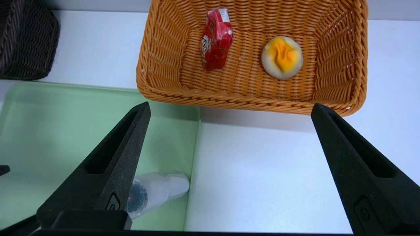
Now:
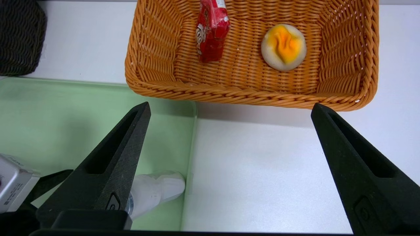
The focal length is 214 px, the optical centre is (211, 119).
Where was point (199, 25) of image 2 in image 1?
[205, 36]
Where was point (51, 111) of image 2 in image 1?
[62, 114]
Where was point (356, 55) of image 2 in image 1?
[347, 66]
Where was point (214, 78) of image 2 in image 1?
[217, 85]
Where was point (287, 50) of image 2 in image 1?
[285, 61]
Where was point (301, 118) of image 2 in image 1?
[299, 123]
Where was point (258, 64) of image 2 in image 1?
[259, 72]
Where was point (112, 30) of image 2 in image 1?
[122, 39]
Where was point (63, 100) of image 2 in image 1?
[74, 103]
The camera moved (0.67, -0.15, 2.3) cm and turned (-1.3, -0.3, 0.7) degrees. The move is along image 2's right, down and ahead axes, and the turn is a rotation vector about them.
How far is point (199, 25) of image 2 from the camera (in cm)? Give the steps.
Match in image 1: (205, 36)
Lens distortion: small
With the camera's turn undone = (205, 36) rotated by (1.3, 0.3, -0.7) degrees = (205, 30)
Disparity in x = 205 - 199 = 6 px, too small to triangulate
Depth ≈ 29.2 cm
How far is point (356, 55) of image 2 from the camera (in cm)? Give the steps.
Match in image 1: (347, 66)
Lens distortion: small
With the camera's turn undone = (347, 66) rotated by (1.3, 0.3, -0.7) degrees = (349, 59)
Disparity in x = 349 - 356 = -7 px, too small to triangulate
Depth ≈ 25.0 cm
